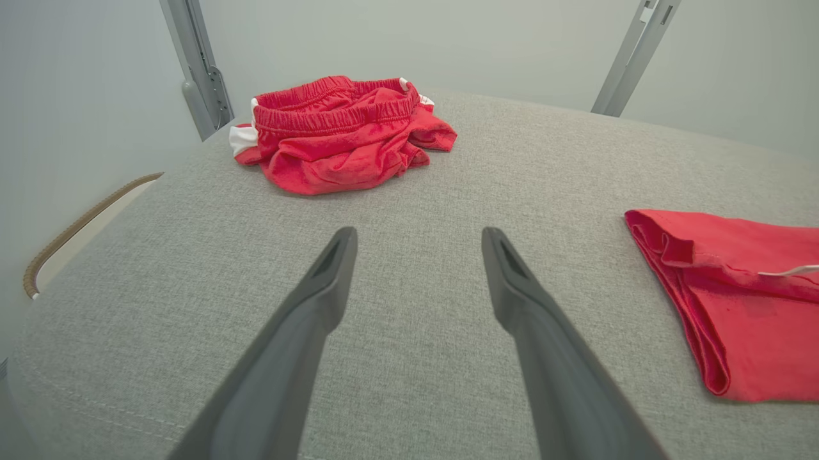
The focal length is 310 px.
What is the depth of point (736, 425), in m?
0.170
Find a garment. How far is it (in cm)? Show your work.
Position in the image: (342, 130)
Endpoints: (231, 146), (442, 121)
Size in the image = √((442 - 231)² + (146 - 121)²) = 212 px
True size ≈ 19.9 cm
Distance = focal length × true size / size in the image = 310 × 19.9 / 212 = 29.1 cm
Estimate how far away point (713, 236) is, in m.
0.229
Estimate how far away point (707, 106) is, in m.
0.706
